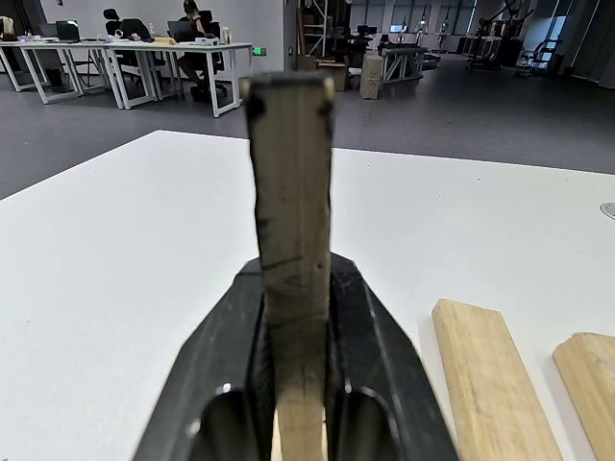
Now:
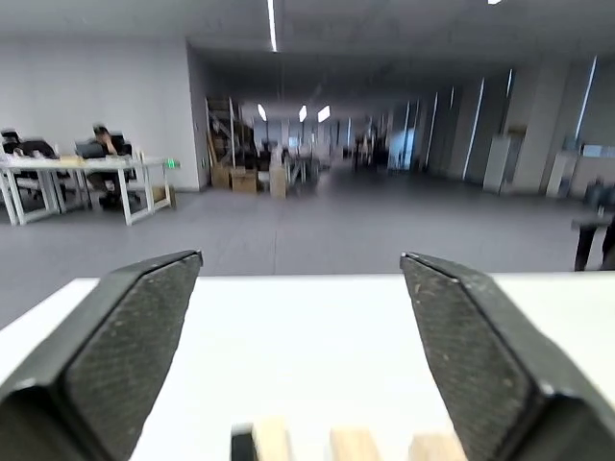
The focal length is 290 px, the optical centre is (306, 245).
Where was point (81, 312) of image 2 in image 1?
on the gripper
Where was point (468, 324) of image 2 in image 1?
on the gripper
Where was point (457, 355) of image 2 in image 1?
on the gripper
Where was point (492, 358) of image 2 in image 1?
on the gripper
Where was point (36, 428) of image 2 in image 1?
on the gripper
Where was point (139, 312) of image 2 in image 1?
on the gripper
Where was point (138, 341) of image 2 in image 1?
on the gripper
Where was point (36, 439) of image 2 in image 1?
on the gripper
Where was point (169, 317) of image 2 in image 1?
on the gripper
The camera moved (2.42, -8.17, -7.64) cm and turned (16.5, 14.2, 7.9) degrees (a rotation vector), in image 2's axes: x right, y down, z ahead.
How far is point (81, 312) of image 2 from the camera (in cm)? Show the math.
In image 1: it moves with the camera, so can't triangulate
Depth ≈ 6.2 cm
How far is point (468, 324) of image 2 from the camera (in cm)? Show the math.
In image 1: it moves with the camera, so can't triangulate
Depth ≈ 6.5 cm
